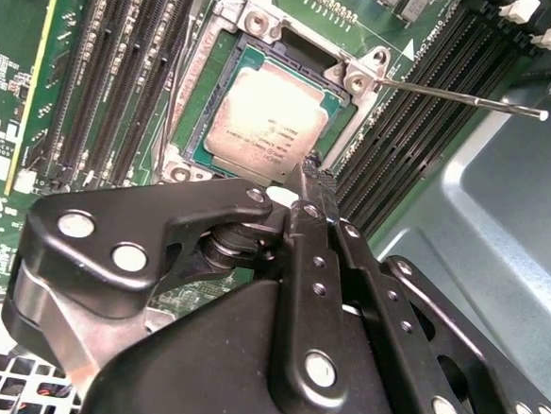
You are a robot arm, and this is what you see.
The distance separating the flat square cpu at [269, 119] and the thin silvery locking lever rod at [462, 97] is roughly 7.2 centimeters.
Looking through the camera, the thin silvery locking lever rod at [462, 97] is about 11.1 centimeters away.
The actual distance between the point at [535, 14] and the point at [517, 110] is close to 6.7 centimeters.
The flat square cpu at [269, 119] is at a depth of 15.2 centimeters.
Seen from the camera, the point at [535, 14] lies at a depth of 13.3 centimeters.
